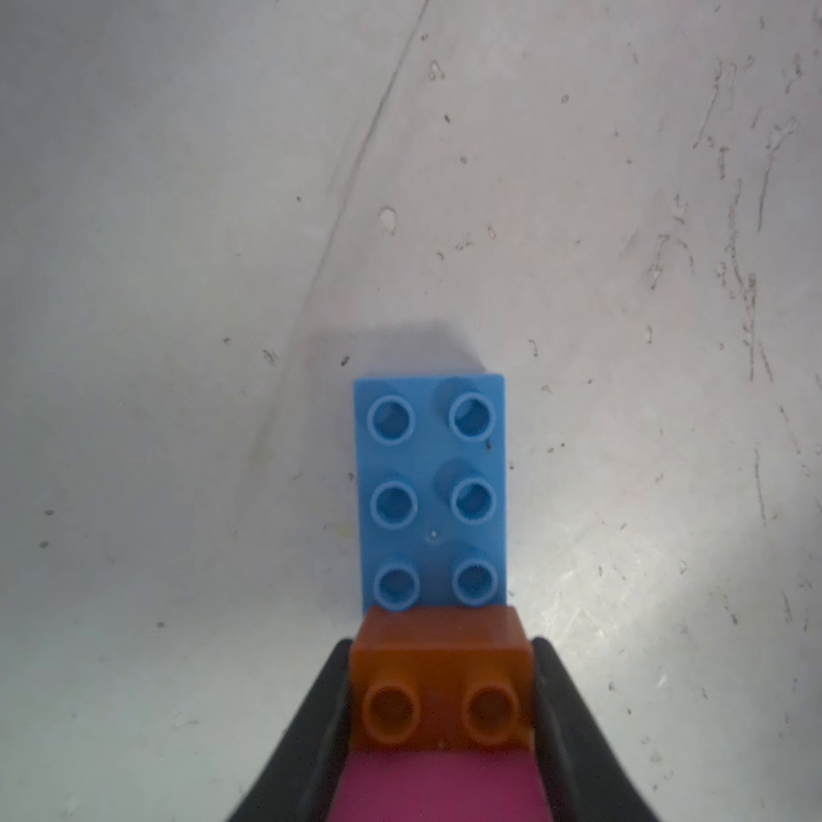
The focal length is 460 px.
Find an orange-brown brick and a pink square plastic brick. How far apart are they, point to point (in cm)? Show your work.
Orange-brown brick: at (440, 669), depth ≈ 7.8 cm
Pink square plastic brick: at (395, 786), depth ≈ 7.2 cm
Gap across the image ≈ 1.5 cm
Depth gap = 7.8 − 7.2 = 0.6 cm
Distance = √(gap across the image² + depth gap²) = √(1.5² + 0.6²) = 1.6 cm
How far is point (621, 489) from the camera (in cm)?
12.0
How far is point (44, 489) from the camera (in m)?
0.109
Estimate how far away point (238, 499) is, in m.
0.112
